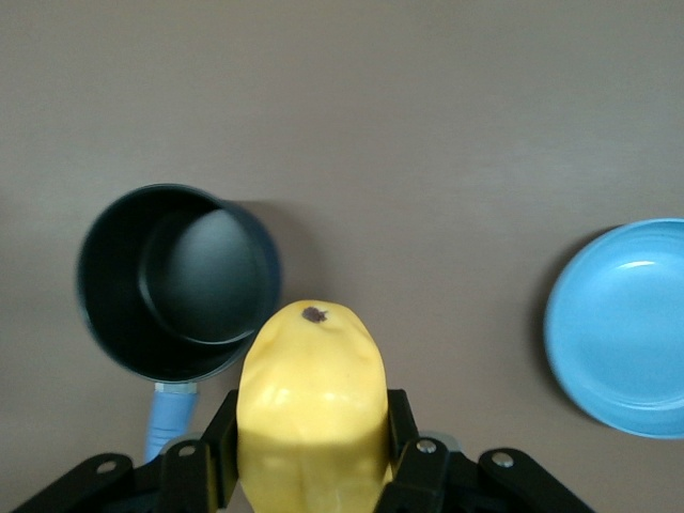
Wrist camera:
Need depth of the potato at 312,406 from the camera.
Estimated at 4.6 inches.
Where along the depth axis is the empty pot at 176,281, counting from the camera?
Approximately 16.9 inches.
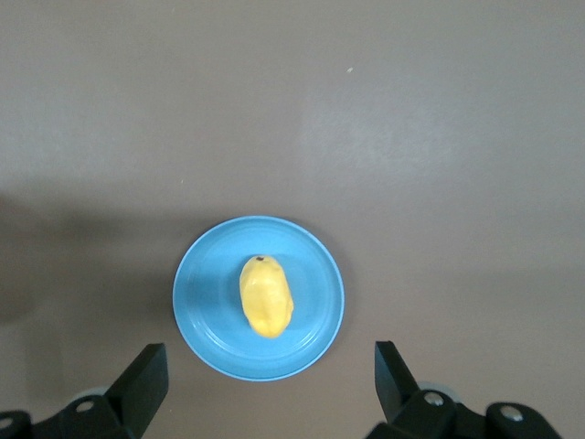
Need depth of the yellow potato at 266,296 from the camera.
Estimated at 14.3 inches.
Where along the depth axis is the blue plate at 207,302, counting from the camera?
Approximately 16.6 inches.
